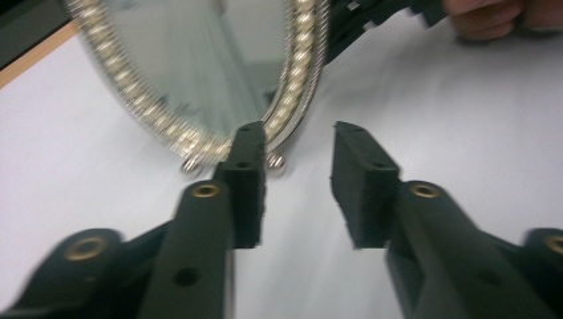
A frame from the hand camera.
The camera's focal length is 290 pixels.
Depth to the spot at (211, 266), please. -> 5.3 cm
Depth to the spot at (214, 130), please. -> 17.5 cm
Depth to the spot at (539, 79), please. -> 18.4 cm
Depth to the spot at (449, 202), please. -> 7.2 cm
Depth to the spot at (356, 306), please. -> 12.8 cm
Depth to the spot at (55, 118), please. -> 25.4 cm
